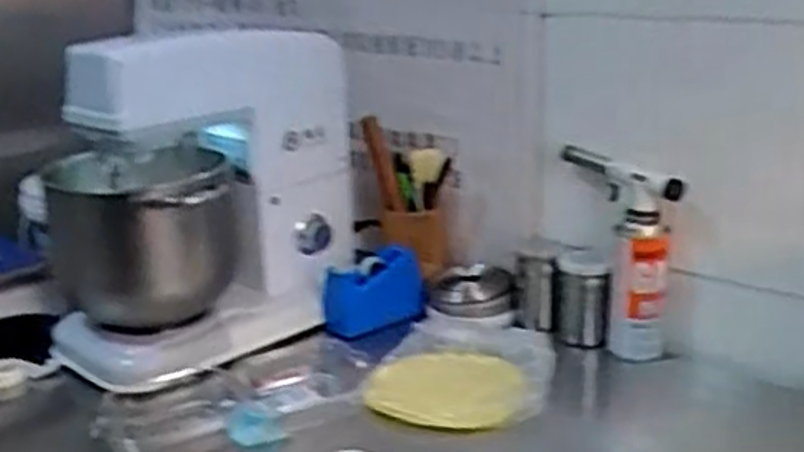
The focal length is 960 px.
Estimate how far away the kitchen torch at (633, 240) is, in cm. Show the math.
Edge pixels: (596, 153), (648, 361)
True size ≈ 26.1 cm
Apparent size = √((648 - 596)² + (361 - 153)²) = 214 px
Distance from the camera = focal length · true size / apparent size = 960 · 26.1 / 214 = 117.1 cm
